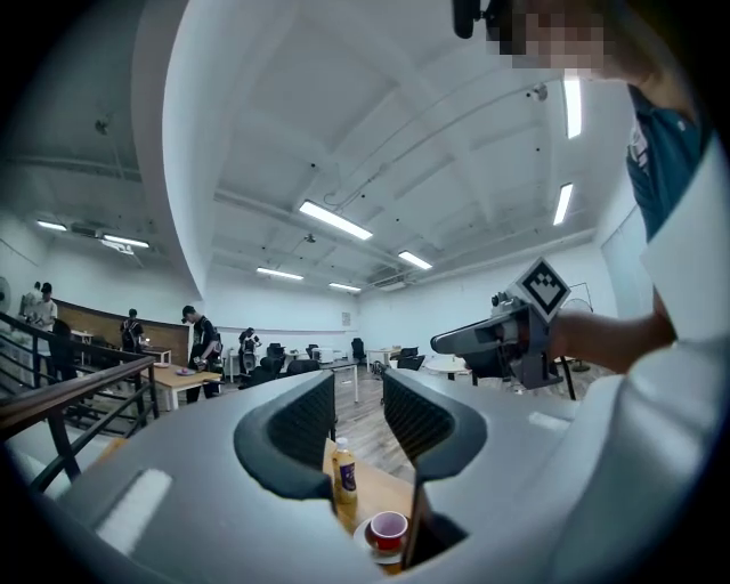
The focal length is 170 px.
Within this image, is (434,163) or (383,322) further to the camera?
(383,322)

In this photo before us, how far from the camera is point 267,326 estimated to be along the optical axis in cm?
502.7

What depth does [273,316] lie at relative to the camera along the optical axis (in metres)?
5.221

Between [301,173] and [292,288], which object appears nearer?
[301,173]

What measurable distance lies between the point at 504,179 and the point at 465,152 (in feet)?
4.007

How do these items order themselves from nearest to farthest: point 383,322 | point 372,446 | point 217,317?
point 372,446 < point 217,317 < point 383,322

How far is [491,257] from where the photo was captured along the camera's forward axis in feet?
12.908

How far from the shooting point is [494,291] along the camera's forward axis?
404.5 cm

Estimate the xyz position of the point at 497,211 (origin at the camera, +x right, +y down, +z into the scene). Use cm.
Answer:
(333.3, -189.1, 332.0)

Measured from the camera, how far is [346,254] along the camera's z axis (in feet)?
16.088

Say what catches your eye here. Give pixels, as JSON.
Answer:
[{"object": "small bottle", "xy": [340, 471]}, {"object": "red cup", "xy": [389, 529]}]

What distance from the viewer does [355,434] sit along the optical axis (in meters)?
1.855

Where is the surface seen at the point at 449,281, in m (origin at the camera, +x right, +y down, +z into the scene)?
(2.792, -0.248, 5.030)

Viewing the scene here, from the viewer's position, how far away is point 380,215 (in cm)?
349.1

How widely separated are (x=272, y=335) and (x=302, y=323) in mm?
1145

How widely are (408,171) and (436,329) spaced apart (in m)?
4.372

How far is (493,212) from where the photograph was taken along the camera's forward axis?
11.083 feet

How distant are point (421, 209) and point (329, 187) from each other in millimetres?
1967
